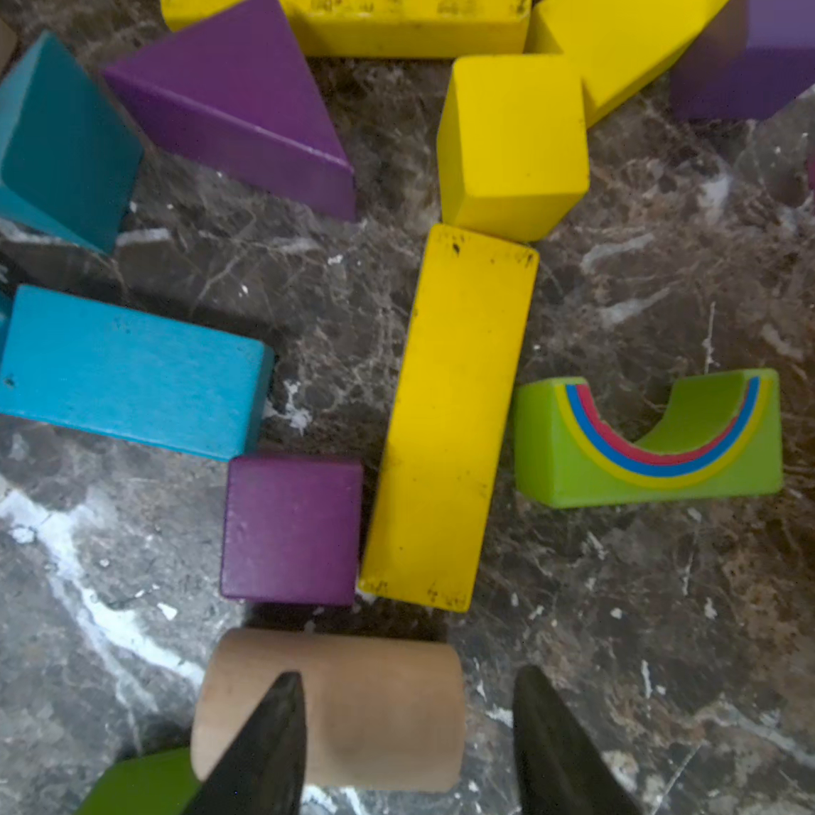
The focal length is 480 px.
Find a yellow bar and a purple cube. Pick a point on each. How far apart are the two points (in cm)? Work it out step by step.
Yellow bar: pixel (475, 291), depth ≈ 12.3 cm
Purple cube: pixel (294, 499), depth ≈ 10.5 cm
Gap in the image plane ≈ 6.3 cm
Depth gap = 12.3 - 10.5 = 1.8 cm
Total distance = √(gap in the image plane² + depth gap²) = √(6.3² + 1.8²) = 6.6 cm
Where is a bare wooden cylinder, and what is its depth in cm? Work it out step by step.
Position in the image: (384, 688)
Opposite edges: (199, 701), (464, 719)
Size in the image = √((464 - 199)² + (719 - 701)²) = 266 px
True size ≈ 5.9 cm
Depth = focal length · true size / size in the image = 480 · 5.9 / 266 = 10.6 cm
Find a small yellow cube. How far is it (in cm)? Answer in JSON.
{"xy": [512, 126], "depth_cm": 10.9}
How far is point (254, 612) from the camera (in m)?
0.133
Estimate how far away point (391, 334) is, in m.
0.136
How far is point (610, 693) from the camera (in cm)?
14.2
